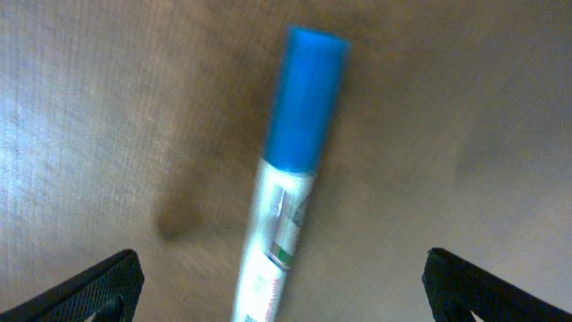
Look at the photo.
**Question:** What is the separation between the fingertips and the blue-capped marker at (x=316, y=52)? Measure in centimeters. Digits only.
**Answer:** 6.6

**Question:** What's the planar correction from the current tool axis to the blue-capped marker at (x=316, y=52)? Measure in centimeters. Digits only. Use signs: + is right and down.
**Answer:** [0.9, -6.5]

